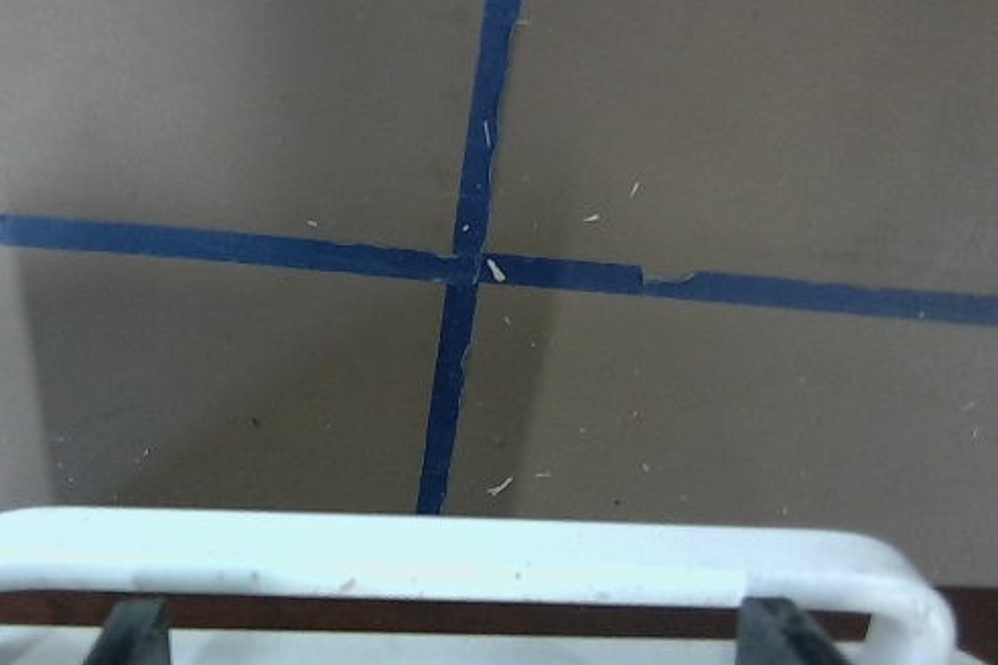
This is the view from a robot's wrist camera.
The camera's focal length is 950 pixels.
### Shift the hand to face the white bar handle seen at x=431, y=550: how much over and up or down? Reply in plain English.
I'd say 0.004 metres left and 0.015 metres up.

